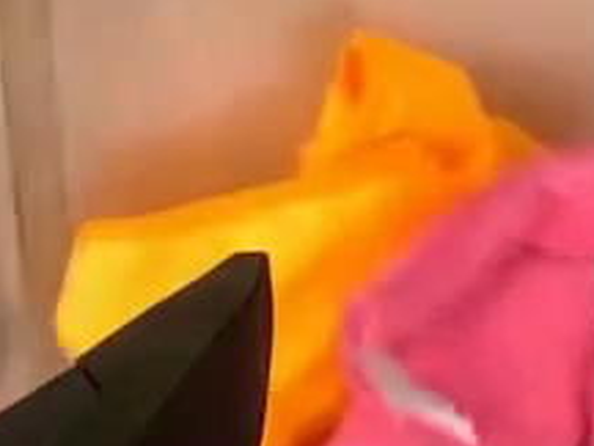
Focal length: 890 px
Camera distance of the surface at (328, 284)? Roughly is fine.
I'd say 217 mm.
Check whether the distance from the camera to the pink towel at (518, 386) exceeds 300 mm.
Nope.
Using depth, how far is the pink towel at (518, 386) from the surface at (584, 42)? Roughly is fine.
approx 107 mm
Report the depth value at the surface at (31, 155). Roughly is fine.
That's 230 mm.
Give me the depth of the surface at (375, 317). Roughly is fine.
Looks like 204 mm.
